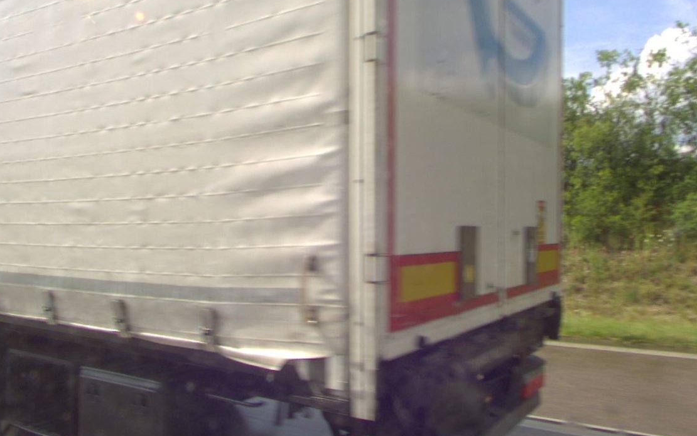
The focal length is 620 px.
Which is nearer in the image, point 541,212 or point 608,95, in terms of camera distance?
point 541,212

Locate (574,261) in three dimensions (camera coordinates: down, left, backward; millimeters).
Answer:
(249, -1351, -3705)

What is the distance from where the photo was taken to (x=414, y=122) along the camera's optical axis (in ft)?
6.44

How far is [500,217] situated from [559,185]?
1028mm

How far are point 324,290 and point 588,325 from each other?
229cm

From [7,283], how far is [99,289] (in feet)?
2.42

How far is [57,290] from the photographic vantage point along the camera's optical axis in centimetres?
284

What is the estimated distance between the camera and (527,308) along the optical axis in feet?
9.03

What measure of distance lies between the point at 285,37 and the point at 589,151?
2.56 metres

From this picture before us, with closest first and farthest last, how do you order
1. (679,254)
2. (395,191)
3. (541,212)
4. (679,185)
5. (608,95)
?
(395,191), (541,212), (679,254), (679,185), (608,95)

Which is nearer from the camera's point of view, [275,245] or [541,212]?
[275,245]

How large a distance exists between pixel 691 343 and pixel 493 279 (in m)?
6.78

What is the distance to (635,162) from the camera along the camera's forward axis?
16.6 metres

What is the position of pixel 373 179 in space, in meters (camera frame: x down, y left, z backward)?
(-0.12, -0.08, -2.02)

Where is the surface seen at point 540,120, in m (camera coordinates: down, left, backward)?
(-0.45, -0.91, -2.96)

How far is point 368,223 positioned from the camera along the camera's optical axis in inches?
79.1

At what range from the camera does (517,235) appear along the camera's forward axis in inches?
98.1

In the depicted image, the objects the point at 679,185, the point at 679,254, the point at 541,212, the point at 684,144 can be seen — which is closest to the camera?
the point at 541,212

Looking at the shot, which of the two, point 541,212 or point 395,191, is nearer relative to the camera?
point 395,191

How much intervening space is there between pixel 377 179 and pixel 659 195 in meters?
15.9

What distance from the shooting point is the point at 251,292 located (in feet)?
7.10

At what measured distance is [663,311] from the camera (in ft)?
41.9

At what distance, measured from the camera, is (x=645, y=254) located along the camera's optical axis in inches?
571
